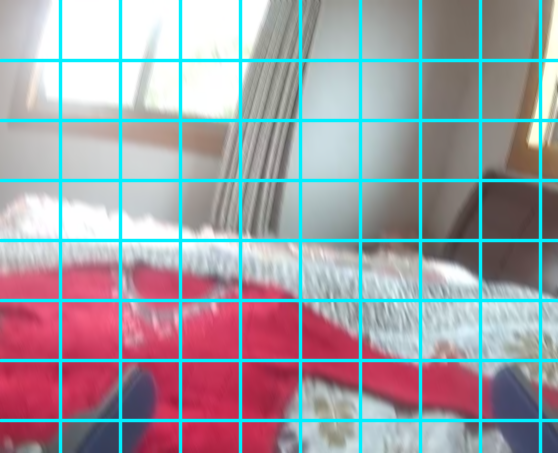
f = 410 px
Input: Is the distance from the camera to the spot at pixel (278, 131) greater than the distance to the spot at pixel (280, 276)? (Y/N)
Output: Y
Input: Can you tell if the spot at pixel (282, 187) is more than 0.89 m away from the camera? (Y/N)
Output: Y
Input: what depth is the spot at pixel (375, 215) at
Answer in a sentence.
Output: The spot at pixel (375, 215) sits about 2.11 m away.
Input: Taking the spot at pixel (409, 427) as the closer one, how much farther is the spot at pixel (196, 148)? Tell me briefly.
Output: Roughly 1.67 m.
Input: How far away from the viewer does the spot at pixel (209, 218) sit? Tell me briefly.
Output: 2.07 m.
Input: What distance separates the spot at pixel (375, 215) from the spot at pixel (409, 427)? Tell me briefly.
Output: Roughly 1.81 m.
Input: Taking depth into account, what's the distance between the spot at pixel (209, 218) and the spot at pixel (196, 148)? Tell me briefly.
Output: Straight line: 0.37 m.
